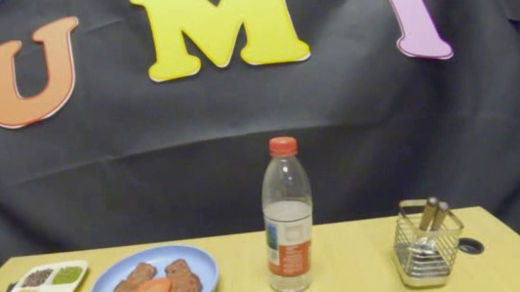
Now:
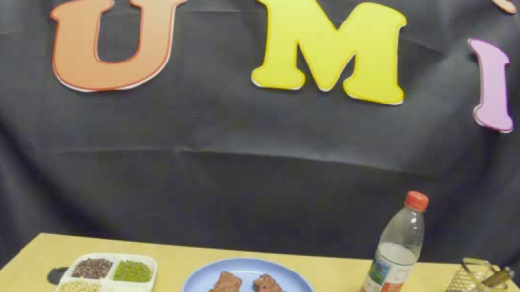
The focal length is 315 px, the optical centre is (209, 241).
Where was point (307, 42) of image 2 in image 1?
[191, 26]
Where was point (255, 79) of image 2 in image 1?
[153, 76]
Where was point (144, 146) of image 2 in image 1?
[75, 162]
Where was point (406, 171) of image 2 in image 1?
[335, 123]
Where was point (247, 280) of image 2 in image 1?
[161, 267]
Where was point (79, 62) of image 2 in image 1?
[7, 104]
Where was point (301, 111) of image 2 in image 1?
[207, 93]
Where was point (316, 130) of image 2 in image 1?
[227, 106]
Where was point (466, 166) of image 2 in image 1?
[411, 104]
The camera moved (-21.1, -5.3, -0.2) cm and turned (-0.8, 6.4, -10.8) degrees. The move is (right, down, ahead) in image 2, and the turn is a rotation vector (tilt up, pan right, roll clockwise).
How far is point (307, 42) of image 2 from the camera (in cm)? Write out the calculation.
In image 1: (191, 26)
Lens distortion: too large to triangulate
Depth by eye: about 52.6 cm
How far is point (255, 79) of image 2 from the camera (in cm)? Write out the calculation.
In image 1: (153, 76)
Lens distortion: too large to triangulate
Depth by eye: about 58.3 cm
